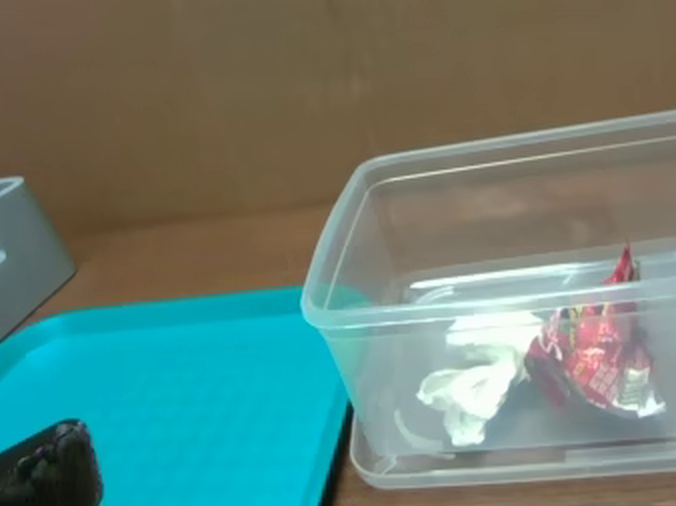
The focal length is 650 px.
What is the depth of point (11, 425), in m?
0.428
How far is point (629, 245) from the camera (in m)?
0.454
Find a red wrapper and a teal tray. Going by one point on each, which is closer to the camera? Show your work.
Red wrapper: pixel (591, 355), depth ≈ 27.9 cm
Teal tray: pixel (199, 383), depth ≈ 42.9 cm
Depths: 27.9 < 42.9
Closer to the camera: red wrapper
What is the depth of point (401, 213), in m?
0.447
